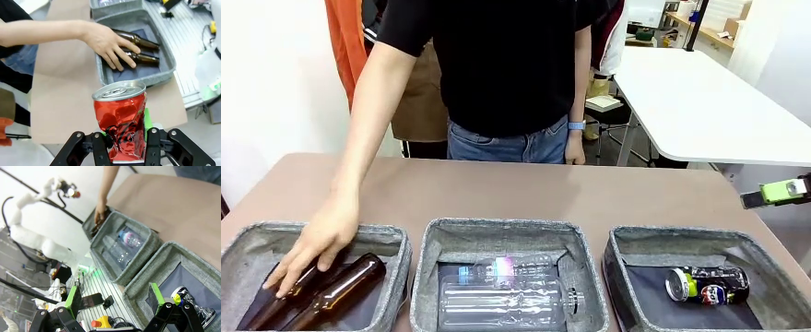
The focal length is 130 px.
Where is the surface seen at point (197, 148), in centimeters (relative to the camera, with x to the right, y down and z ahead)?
(6.5, 4.7, 6.9)

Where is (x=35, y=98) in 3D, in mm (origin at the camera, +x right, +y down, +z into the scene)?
(-332, 58, 484)

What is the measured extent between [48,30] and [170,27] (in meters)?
0.64

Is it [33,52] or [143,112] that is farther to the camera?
[33,52]

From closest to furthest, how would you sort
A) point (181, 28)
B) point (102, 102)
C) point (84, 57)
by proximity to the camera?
point (102, 102), point (84, 57), point (181, 28)

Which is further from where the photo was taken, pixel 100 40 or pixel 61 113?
pixel 61 113

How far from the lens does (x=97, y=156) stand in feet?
0.26

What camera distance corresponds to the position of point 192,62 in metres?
0.52

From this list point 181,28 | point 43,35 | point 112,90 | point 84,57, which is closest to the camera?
point 112,90

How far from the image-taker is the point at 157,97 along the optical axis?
0.38 meters

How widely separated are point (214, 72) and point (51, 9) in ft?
3.34

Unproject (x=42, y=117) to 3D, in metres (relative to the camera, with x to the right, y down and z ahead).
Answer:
(-0.278, 0.131, 0.447)

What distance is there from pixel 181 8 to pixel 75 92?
0.84 m

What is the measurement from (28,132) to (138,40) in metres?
1.63

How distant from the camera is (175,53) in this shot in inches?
22.16

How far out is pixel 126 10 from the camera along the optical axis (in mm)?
419

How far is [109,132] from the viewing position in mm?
107

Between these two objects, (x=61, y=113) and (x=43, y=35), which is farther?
(x=61, y=113)

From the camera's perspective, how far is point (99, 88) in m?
0.43

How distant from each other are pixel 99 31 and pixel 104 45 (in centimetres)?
4.4

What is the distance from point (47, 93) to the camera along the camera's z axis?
476 mm

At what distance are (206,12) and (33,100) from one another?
1.18 meters

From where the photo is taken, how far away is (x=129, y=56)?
38.7cm
